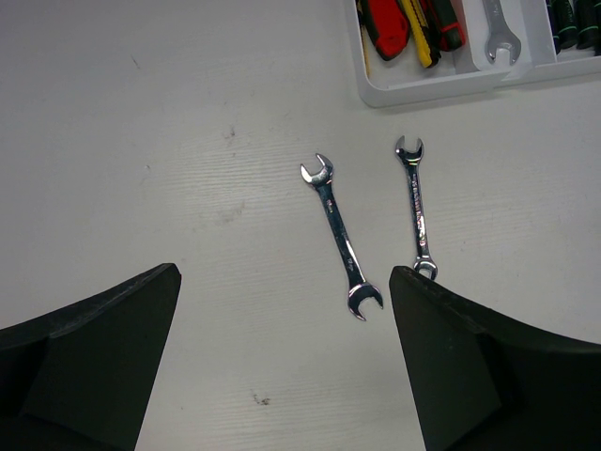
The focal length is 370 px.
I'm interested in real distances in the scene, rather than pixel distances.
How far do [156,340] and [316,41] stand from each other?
36.0 centimetres

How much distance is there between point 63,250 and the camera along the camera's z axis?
1.250ft

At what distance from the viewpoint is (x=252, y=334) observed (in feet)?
1.21

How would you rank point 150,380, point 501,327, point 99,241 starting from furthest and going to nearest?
point 99,241 → point 150,380 → point 501,327

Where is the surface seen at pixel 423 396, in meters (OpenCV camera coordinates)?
(0.039, 0.051, 0.113)

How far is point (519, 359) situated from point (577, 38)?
0.44m

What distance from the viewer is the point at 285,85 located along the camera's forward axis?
385 millimetres

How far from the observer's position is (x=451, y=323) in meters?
0.09

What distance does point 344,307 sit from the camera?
1.201 ft

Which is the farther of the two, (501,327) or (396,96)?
(396,96)

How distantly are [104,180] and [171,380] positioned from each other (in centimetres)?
21.8

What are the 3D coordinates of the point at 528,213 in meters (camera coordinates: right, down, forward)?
(0.233, -0.018, 0.366)

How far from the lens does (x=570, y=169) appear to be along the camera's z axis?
14.48 inches

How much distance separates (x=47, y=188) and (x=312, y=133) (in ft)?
0.94

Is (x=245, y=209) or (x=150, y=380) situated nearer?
(x=150, y=380)

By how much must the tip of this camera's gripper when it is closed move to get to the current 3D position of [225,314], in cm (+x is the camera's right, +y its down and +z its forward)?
(-6.6, 6.6, 22.1)

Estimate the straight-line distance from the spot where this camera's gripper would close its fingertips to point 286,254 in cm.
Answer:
22.3

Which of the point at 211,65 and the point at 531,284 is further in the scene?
the point at 211,65

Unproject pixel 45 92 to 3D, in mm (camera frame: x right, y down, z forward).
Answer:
(-273, -151, 394)

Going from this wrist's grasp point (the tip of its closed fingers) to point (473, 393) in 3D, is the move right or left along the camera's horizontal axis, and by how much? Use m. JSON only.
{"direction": "right", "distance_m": 0.045}

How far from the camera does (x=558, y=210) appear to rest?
1.199ft

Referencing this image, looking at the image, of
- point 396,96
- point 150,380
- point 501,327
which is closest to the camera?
point 501,327

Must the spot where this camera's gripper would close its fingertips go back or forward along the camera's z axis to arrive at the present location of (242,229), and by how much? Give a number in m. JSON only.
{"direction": "forward", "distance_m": 0.226}

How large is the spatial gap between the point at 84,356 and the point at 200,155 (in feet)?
1.05

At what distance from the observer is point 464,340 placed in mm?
85

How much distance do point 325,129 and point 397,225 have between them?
124 millimetres

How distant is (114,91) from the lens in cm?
39.1
